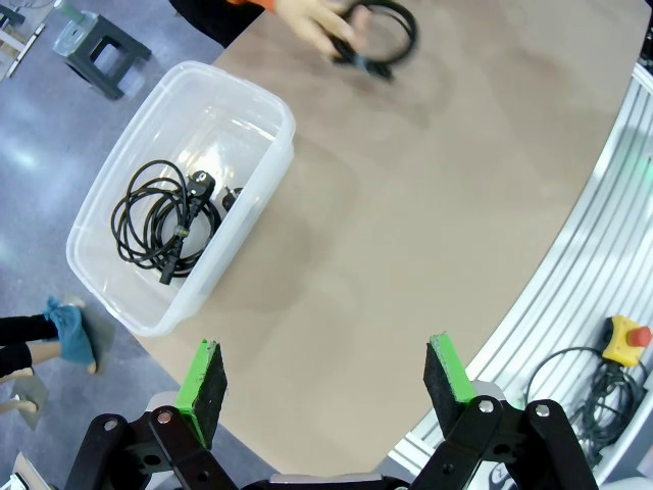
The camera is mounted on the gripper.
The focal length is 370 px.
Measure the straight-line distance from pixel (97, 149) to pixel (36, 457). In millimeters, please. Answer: 1941 mm.
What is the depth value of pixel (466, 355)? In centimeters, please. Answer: 45.8 cm.
